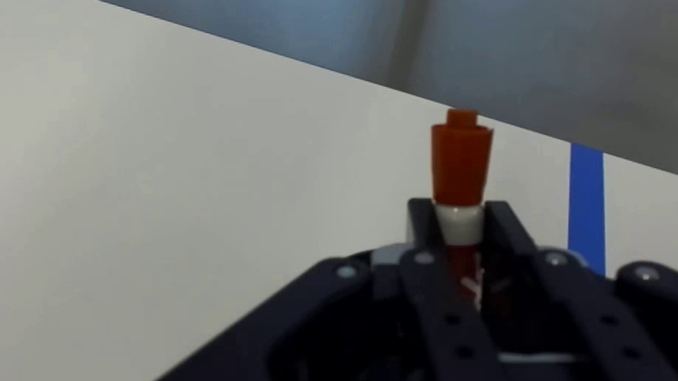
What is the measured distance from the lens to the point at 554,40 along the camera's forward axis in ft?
3.477

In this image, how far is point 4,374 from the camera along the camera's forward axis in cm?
25.5

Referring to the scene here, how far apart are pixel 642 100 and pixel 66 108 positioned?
1.123 meters

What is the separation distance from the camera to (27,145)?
1.062 feet

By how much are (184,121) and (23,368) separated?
0.162 m

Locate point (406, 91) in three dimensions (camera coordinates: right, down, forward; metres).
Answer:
(0.160, -0.233, 1.263)

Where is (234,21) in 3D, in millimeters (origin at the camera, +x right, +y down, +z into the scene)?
(-238, -389, 1244)

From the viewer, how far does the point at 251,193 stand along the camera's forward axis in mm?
324

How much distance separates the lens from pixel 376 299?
0.397 feet

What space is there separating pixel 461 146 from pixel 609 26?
1.010m

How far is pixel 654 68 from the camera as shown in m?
1.045

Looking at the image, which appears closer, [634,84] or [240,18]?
[634,84]

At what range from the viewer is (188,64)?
376mm

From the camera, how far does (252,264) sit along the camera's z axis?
0.980ft

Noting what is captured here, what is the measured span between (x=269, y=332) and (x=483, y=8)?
3.505 ft

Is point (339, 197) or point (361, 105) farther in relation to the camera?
point (361, 105)

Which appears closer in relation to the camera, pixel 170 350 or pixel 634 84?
pixel 170 350

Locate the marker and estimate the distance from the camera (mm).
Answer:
(461, 166), 164 mm
